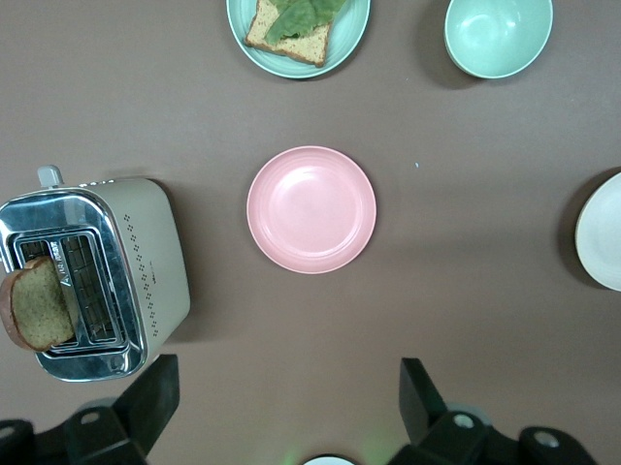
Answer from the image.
The brown table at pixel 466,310 sits 61.9 centimetres from the camera.
The toaster sits 47.3 centimetres from the camera.
The green plate at pixel 342,44 sits 53.1 centimetres from the camera.
The green bowl sits 51.6 centimetres from the camera.
The pink plate at pixel 310,209 sits 59.7 centimetres from the camera.
Measured across, the pink plate at pixel 310,209 comes to 20.0 centimetres.
